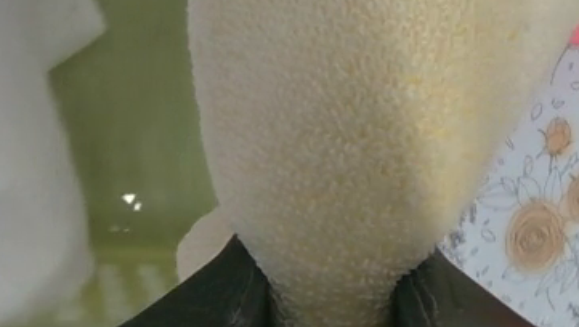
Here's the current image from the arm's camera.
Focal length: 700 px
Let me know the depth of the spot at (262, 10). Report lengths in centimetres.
About 9.1 cm.
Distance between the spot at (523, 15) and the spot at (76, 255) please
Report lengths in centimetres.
About 17.6 cm.
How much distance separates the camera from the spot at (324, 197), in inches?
About 3.8 in.
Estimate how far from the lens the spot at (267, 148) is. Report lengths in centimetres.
About 9.7 cm.
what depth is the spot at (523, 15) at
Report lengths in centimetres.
About 9.3 cm.
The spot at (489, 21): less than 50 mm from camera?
No.
